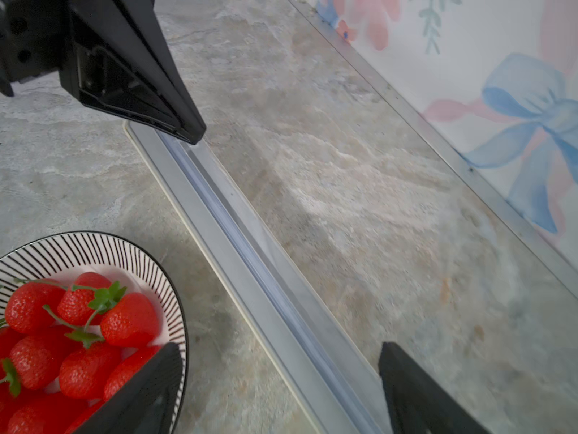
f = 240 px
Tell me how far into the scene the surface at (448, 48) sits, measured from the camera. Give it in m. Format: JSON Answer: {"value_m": 0.262}
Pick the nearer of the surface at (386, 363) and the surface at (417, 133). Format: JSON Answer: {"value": "surface at (386, 363)"}
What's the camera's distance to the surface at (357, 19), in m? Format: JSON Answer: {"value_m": 0.333}
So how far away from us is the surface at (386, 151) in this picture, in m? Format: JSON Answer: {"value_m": 0.289}
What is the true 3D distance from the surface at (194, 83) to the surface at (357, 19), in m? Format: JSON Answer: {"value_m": 0.235}
